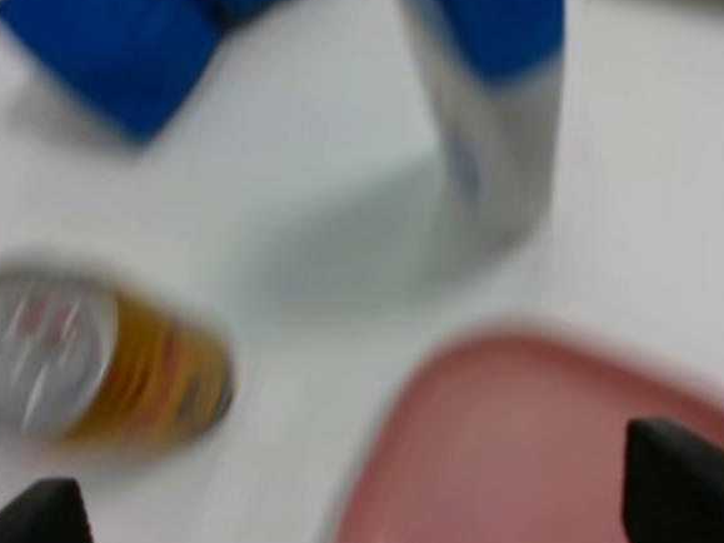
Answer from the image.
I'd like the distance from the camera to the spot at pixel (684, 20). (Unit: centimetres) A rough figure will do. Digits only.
33
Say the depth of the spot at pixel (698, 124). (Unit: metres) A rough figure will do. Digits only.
0.31
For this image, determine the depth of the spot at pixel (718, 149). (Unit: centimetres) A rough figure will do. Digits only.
30
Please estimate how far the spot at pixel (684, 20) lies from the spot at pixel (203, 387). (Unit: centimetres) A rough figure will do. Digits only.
25
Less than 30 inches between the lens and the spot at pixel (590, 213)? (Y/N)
Y.
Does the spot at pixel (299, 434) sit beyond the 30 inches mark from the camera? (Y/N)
N.
